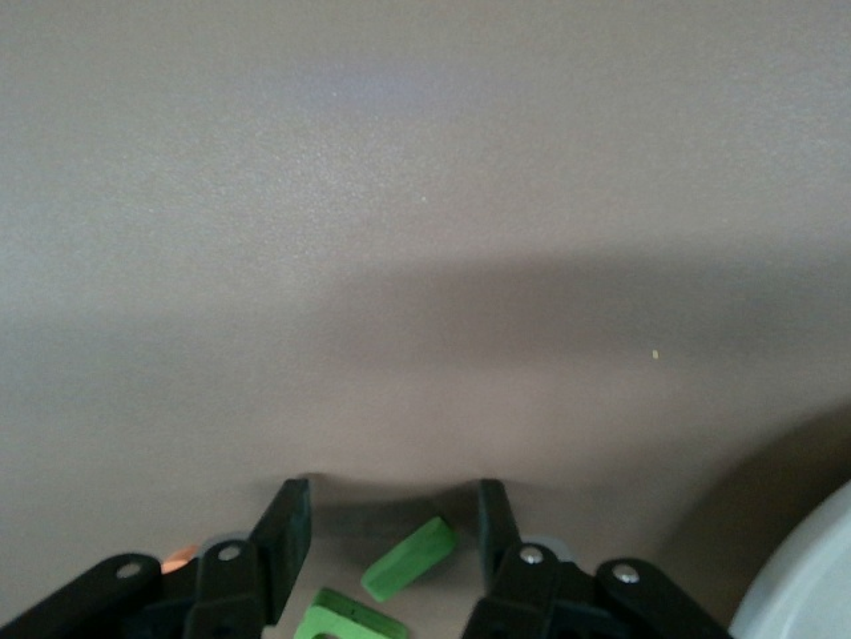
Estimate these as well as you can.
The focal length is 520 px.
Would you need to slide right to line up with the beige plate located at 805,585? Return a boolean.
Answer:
True
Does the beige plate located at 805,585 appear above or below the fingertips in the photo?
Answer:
Below
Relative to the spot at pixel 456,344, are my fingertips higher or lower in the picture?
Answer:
Lower
